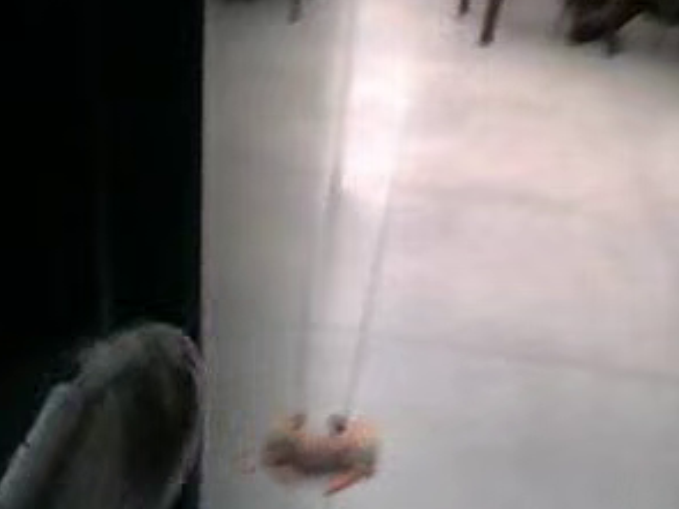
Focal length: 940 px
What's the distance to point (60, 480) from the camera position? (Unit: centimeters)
7.0 centimeters

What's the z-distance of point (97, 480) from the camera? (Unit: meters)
0.077 meters

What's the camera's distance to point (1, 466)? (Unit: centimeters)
6.8 centimeters

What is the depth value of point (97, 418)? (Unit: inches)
3.0 inches

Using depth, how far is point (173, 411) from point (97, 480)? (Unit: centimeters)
2.0 centimeters

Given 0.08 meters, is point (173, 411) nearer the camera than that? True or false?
False

